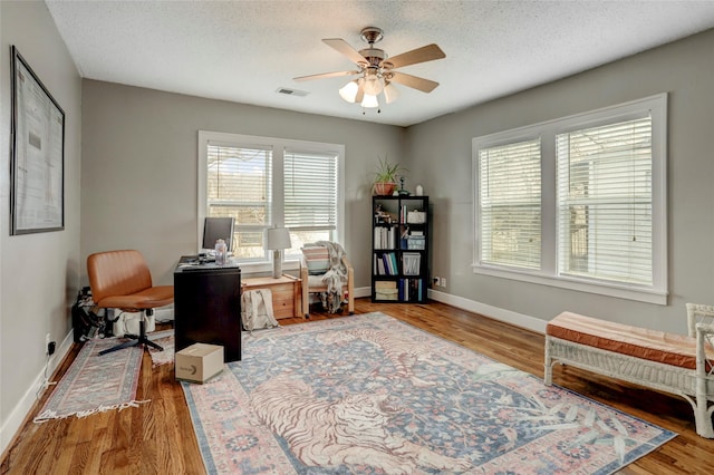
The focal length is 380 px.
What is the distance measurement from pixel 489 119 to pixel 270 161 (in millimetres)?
2821

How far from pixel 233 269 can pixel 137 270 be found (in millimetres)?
1390

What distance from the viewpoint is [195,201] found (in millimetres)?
4547

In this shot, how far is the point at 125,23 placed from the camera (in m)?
2.84

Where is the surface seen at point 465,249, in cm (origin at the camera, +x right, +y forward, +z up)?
(144, 503, -16)

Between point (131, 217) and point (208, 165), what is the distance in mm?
1042

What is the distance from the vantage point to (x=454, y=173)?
5.18 meters

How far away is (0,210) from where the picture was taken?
1879 millimetres

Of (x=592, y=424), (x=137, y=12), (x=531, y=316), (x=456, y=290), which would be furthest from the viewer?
(x=456, y=290)

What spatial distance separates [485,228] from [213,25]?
3.64 m

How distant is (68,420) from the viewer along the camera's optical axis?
2.25 metres

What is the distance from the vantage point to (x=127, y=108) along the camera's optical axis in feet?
13.7

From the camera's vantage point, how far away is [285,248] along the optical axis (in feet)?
14.9

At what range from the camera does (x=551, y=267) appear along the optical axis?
397 centimetres

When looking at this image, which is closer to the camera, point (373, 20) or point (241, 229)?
point (373, 20)

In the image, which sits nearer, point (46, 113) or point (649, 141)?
point (46, 113)

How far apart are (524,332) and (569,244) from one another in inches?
40.7

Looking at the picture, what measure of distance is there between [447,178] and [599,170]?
201 centimetres

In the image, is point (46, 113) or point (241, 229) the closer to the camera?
point (46, 113)

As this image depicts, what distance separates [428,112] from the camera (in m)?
5.17

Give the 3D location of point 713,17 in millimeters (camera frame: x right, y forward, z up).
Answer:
(2485, 2645, 1536)

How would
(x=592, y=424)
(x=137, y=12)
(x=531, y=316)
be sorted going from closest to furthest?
(x=592, y=424) → (x=137, y=12) → (x=531, y=316)

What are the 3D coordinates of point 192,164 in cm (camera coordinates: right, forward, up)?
(-196, 452, 87)
